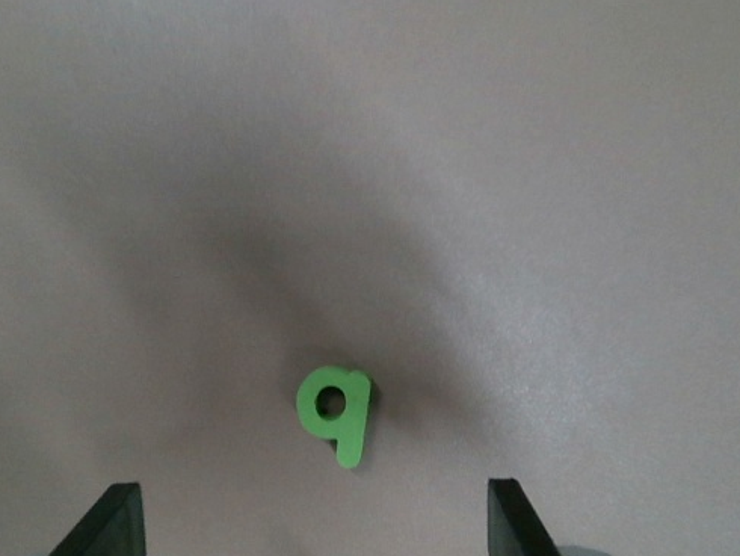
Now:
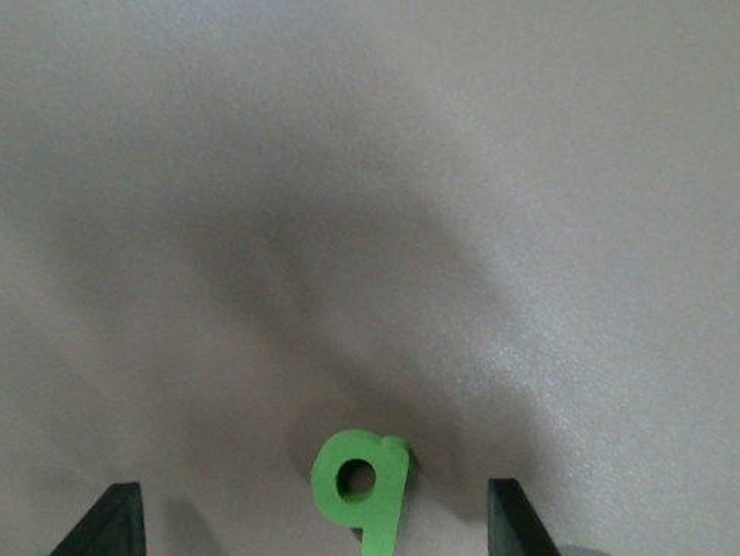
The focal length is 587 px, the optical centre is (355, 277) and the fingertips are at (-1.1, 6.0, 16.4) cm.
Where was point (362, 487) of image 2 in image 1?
[335, 408]
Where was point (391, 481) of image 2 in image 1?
[358, 403]
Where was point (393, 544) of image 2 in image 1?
[360, 452]
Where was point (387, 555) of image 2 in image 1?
[356, 460]
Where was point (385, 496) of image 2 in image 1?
[353, 414]
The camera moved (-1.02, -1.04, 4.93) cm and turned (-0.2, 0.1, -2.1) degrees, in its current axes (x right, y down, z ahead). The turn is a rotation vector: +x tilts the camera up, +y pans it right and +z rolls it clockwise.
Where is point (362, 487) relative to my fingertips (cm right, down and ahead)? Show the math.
Match in image 1: (335, 408)
Lens distortion: small
Corrected for the turn = (335, 408) rotated by (0.2, -0.1, 2.1) degrees = (329, 405)
Parallax in y = 405 - 487 = -82 px
Pixels from centre = 405 - 277 = 128 px
Depth = (focal length · move down - pixels from centre · move ahead) / parallax = (587 · (-1.04) - 128 · 4.93) / (-82) = (-610.48 - 631.04) / (-82) = -1241.52 / (-82) = 15.1 cm
Right of the camera = (x - centre x) · depth / focal length = (362 - 355) · 15.1 / 587 = 0.2 cm
Down from the camera = (y - centre y) · depth / focal length = (487 - 277) · 15.1 / 587 = 5.4 cm
Offset = (right, down, depth) - fingertips = (0.2, 5.4, 15.1) - (-1.1, 6.0, 16.4) = (1.3, -0.6, -1.3) cm
If I closed now, would that point be between the fingertips? yes
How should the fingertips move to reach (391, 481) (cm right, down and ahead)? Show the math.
Match in image 1: (358, 403)
Lens distortion: small
Corrected for the turn = (358, 403) rotated by (0.2, -0.1, 2.1) degrees = (352, 401)
Parallax in y = 401 - 481 = -80 px
Pixels from centre = 401 - 277 = 124 px
Depth = (focal length · move down - pixels from centre · move ahead) / parallax = (587 · (-1.04) - 124 · 4.93) / (-80) = (-610.48 - 611.32) / (-80) = -1221.8 / (-80) = 15.3 cm
Right of the camera = (x - centre x) · depth / focal length = (391 - 355) · 15.3 / 587 = 0.9 cm
Down from the camera = (y - centre y) · depth / focal length = (481 - 277) · 15.3 / 587 = 5.3 cm
Offset = (right, down, depth) - fingertips = (0.9, 5.3, 15.3) - (-1.1, 6.0, 16.4) = (2.0, -0.7, -1.1) cm
If I closed now, would that point be between the fingertips? maybe
